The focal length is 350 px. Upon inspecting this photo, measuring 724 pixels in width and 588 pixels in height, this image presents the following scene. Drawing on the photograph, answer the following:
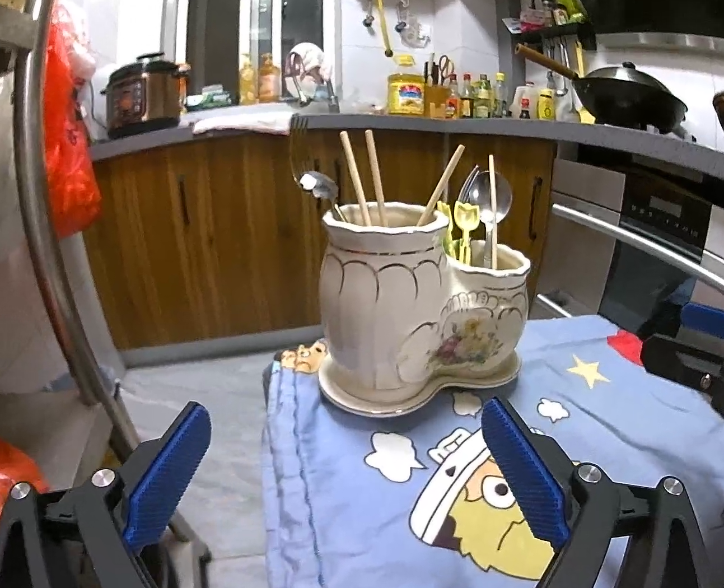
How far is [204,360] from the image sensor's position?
1.133 m

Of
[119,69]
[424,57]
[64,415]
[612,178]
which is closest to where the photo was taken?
[64,415]

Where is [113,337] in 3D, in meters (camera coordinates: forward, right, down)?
(0.974, -0.863, 0.143)

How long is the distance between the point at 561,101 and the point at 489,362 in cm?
137.0

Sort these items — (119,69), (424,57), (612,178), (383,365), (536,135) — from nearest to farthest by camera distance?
(383,365) → (612,178) → (536,135) → (119,69) → (424,57)

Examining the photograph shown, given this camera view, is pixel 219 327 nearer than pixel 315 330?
Yes

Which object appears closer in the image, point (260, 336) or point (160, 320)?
point (160, 320)

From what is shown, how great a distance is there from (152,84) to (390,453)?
1175mm

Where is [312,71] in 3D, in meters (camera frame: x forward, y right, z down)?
(1.149, -0.184, -0.879)

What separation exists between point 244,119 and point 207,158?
155 mm

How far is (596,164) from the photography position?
1.924ft

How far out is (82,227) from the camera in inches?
25.02

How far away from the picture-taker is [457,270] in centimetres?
24.2

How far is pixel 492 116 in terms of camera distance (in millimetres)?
1243

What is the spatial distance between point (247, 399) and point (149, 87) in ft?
3.410

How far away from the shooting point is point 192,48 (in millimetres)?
1191

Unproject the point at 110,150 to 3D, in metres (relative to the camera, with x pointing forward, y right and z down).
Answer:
(0.729, -0.709, -0.419)

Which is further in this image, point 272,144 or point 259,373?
point 259,373

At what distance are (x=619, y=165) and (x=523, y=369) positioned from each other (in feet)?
1.738

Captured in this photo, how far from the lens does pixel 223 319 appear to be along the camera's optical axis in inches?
42.74

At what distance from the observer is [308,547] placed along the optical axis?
0.508 ft

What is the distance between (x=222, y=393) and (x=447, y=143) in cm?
109.3

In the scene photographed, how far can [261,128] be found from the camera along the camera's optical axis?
0.847 metres
